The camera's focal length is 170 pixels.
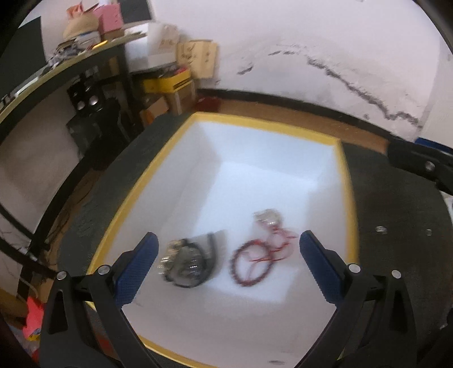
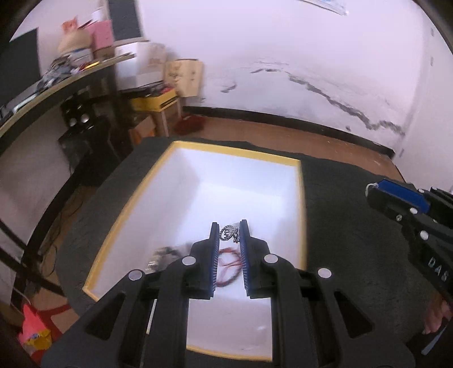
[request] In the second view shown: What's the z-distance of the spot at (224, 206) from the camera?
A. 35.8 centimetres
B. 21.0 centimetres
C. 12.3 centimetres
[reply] A
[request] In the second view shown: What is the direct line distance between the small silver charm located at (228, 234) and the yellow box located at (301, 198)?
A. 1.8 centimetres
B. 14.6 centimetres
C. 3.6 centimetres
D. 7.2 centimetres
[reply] B
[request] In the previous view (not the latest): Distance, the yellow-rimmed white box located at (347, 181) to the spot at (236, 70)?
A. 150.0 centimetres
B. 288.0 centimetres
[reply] A
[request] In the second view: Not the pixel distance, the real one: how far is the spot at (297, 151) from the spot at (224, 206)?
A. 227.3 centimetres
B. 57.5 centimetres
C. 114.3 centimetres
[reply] C
